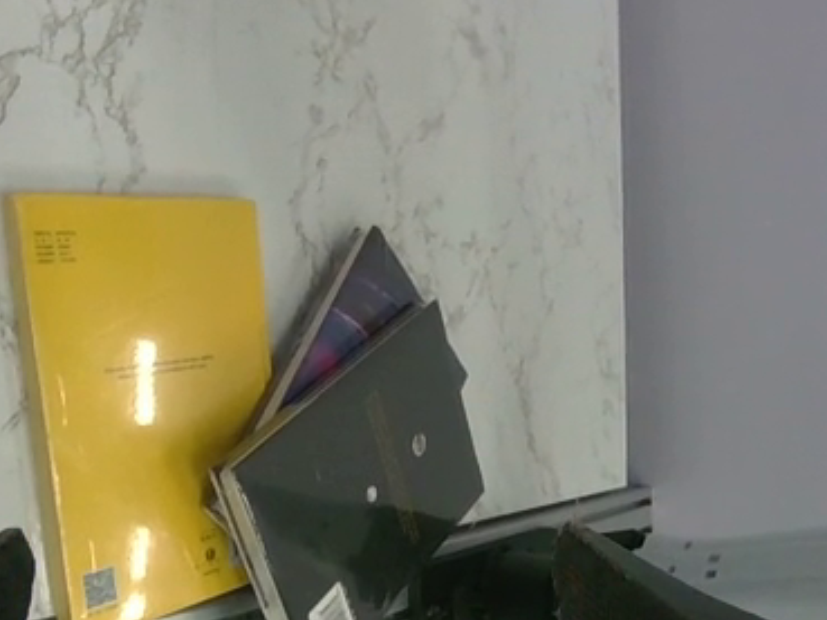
**When the wrist drifts left in the image from above the yellow book at [140, 289], is it going away from or toward the dark green book at [344, 493]?**
away from

**To push the dark green book at [344, 493] toward the yellow book at [140, 289], which side of the dark green book at [344, 493] does my hand go on, right or left, from the camera's view?**
right

